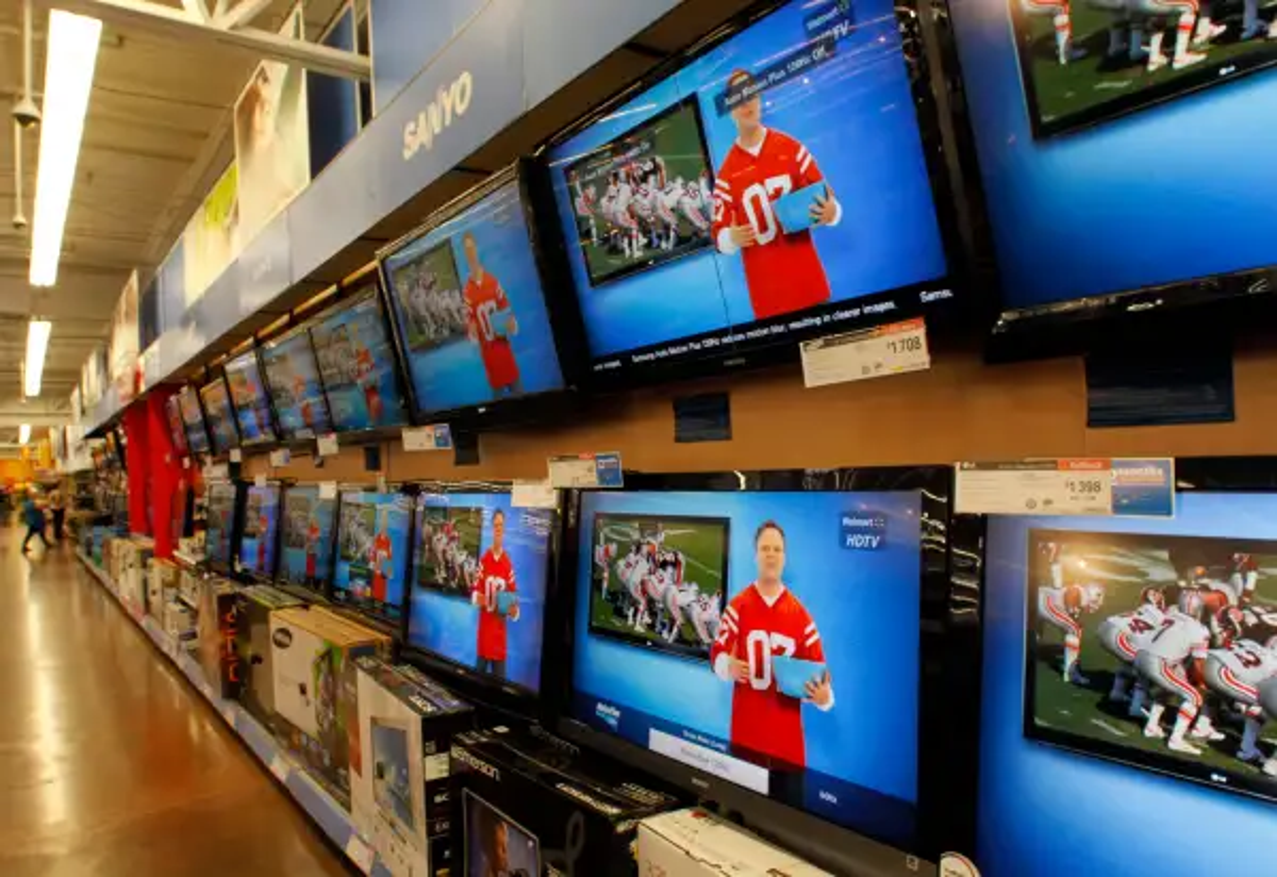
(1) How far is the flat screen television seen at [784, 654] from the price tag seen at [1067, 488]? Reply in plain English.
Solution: approx 1.7 feet
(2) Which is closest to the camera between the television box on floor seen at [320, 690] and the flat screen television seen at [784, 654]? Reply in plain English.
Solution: Going with the flat screen television.
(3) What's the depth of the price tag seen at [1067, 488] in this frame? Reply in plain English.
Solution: Depth: 4.3 feet.
